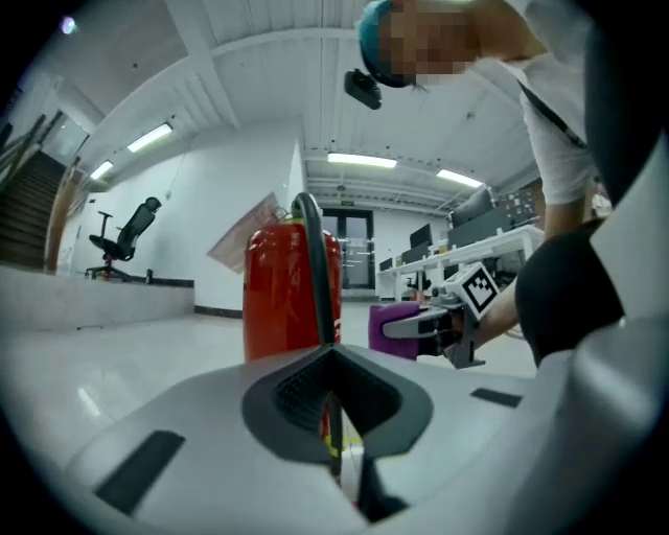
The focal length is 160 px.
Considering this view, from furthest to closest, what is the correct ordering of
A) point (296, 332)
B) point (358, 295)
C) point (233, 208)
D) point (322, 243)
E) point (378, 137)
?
point (358, 295)
point (378, 137)
point (233, 208)
point (296, 332)
point (322, 243)

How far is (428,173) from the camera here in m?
2.716

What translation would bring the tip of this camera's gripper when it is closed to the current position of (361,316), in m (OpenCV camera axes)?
(0.358, 0.588, 1.879)

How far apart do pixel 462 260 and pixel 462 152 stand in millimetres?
2403

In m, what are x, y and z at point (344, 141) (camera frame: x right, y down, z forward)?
(0.200, -2.227, 2.352)

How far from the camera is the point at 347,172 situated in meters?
3.170

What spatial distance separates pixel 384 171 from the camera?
307.1 cm

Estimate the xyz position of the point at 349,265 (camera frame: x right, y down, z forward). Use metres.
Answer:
(0.452, -0.032, 4.289)

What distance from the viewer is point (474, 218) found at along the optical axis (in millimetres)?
1287

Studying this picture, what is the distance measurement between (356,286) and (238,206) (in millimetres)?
3388

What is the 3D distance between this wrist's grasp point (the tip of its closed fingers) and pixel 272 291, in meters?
0.080

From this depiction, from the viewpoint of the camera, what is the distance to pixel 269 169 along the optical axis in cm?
168.1

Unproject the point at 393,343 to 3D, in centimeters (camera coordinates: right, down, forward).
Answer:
(9.6, 12.2, 22.8)

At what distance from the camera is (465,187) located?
3.089m

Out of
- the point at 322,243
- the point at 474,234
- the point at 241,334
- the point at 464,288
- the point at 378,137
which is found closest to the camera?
the point at 322,243

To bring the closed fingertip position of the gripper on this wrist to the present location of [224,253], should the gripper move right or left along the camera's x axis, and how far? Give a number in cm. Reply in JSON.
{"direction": "left", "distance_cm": 15.8}

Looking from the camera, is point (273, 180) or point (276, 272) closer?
point (276, 272)

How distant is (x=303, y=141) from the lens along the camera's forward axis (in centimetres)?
229.0

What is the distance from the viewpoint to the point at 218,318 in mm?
1343

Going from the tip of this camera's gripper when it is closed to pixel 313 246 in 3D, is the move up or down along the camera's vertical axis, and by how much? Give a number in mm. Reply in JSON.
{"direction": "up", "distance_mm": 69}

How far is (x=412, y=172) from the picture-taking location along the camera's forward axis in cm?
299.2

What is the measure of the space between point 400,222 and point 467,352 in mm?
4895

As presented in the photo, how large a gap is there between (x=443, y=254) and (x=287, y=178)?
210.2cm

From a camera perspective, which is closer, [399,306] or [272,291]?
[272,291]

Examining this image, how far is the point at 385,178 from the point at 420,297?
9.424ft

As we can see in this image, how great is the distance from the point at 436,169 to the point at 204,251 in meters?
4.300
